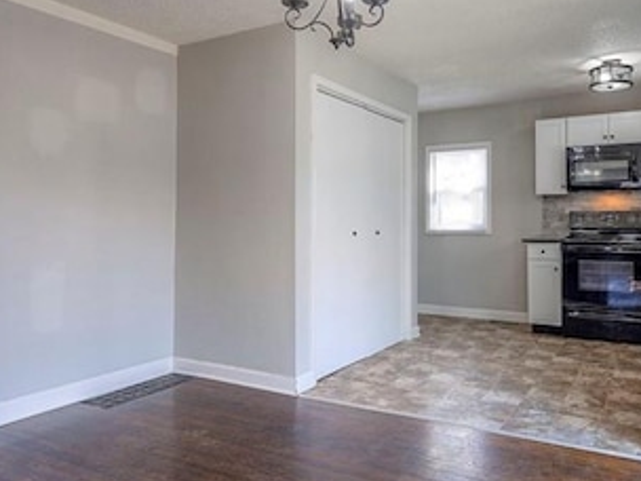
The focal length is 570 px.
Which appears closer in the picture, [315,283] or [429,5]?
[429,5]

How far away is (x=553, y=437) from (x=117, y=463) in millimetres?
2233

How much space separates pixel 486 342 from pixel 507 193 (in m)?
1.96

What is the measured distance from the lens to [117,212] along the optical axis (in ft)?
13.4

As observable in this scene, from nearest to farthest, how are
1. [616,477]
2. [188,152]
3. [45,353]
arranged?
[616,477], [45,353], [188,152]

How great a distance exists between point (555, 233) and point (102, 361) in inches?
186

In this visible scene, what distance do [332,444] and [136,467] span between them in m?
0.97

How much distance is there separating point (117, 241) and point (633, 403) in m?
3.58

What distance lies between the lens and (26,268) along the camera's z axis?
355 cm

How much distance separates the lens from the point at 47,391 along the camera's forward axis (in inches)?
145

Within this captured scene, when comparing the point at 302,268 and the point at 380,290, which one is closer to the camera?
the point at 302,268

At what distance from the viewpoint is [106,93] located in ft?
13.1

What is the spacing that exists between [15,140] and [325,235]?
6.85ft

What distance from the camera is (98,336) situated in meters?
3.99

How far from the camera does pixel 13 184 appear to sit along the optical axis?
346 centimetres

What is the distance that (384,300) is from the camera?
5.22m

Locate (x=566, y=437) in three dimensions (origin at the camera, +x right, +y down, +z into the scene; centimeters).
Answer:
(132, 105, 303)

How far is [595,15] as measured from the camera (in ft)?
12.0

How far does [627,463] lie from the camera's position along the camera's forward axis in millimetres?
2713

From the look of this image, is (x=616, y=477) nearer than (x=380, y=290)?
Yes

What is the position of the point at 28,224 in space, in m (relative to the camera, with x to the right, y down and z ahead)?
(-1.75, -0.10, 3.55)

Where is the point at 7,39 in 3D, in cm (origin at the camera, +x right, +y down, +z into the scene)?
(-180, -117, 338)

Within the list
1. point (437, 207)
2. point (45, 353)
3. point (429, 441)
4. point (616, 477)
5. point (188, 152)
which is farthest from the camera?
point (437, 207)
